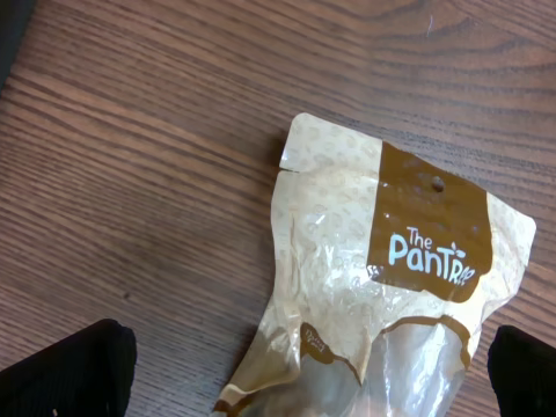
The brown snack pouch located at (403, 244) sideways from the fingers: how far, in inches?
It comes to 1.6in right.
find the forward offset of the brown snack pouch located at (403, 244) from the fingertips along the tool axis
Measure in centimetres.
About 6.5cm along the axis.
